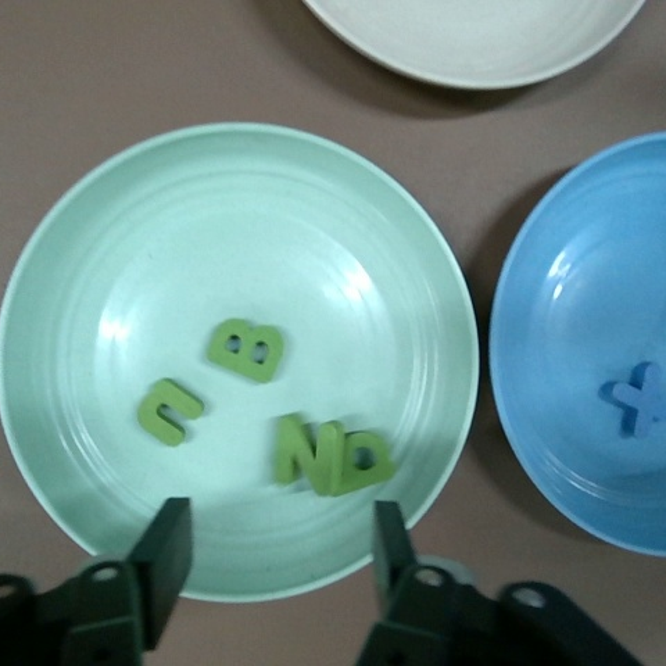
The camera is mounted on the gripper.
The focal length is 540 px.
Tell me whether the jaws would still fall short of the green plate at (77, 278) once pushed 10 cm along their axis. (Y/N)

N

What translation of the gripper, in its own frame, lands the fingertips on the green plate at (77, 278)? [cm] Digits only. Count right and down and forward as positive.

-9.1, -8.2, 7.0

